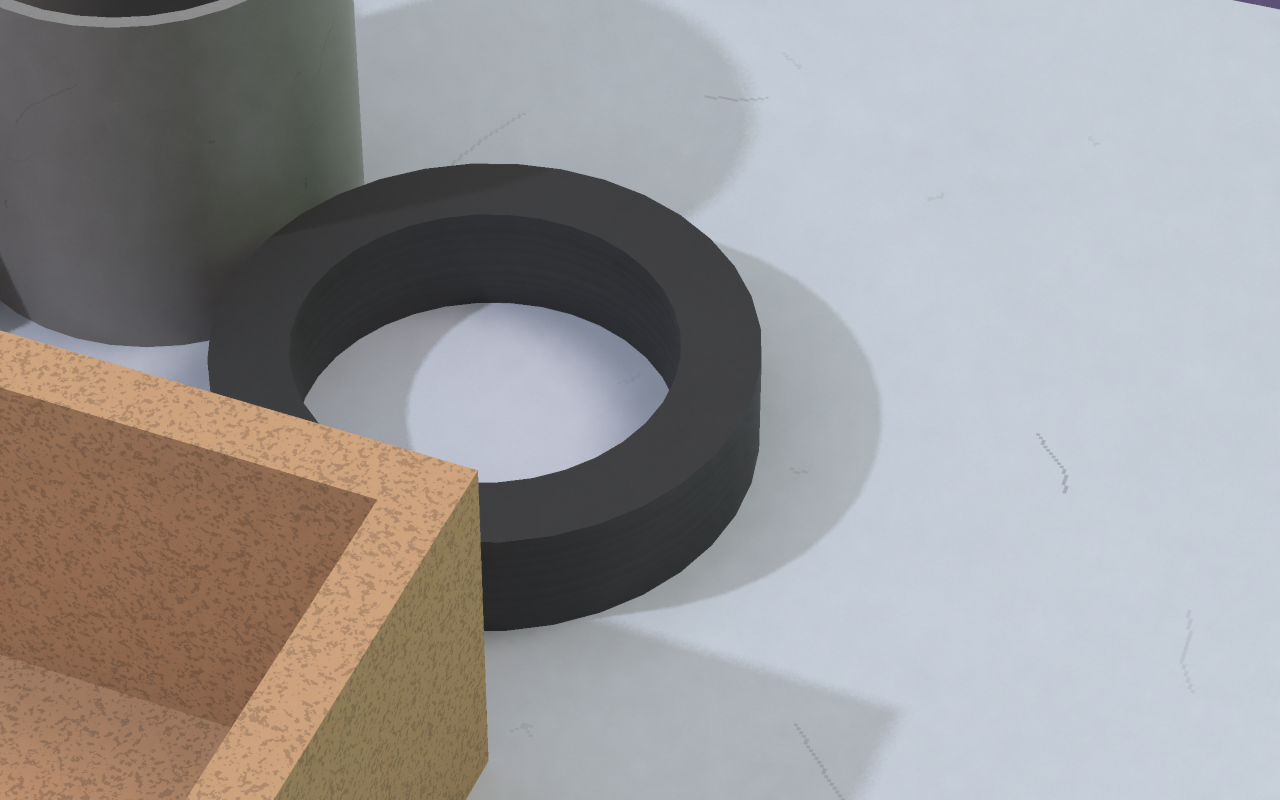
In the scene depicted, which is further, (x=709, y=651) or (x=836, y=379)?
(x=836, y=379)

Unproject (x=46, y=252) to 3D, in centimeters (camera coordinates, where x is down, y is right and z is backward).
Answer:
(-2.9, -11.8, -84.6)

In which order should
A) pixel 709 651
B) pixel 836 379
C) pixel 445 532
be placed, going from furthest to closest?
pixel 836 379
pixel 709 651
pixel 445 532

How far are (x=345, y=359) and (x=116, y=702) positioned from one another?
0.10 meters

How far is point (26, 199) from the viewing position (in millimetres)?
838

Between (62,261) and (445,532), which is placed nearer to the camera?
(445,532)

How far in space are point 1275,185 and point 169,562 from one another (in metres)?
0.27

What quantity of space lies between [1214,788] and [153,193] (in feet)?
0.77

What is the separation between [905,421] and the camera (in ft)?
2.76

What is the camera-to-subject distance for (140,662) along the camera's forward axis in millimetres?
777

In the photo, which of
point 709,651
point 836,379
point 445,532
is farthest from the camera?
point 836,379

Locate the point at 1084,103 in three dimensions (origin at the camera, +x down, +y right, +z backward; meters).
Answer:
(-0.064, 0.095, -0.913)

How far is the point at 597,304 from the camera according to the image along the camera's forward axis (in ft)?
2.82

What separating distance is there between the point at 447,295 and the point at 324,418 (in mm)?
40

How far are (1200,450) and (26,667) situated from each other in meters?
0.23

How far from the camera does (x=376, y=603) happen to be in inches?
27.70

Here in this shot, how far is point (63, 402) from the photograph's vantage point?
0.74m

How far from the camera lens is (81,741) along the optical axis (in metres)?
0.78

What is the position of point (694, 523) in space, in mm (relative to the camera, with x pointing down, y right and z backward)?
(23, 10, -808)

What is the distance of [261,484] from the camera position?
0.73 m

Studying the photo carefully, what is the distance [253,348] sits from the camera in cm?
82.2

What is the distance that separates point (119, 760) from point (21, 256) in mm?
125
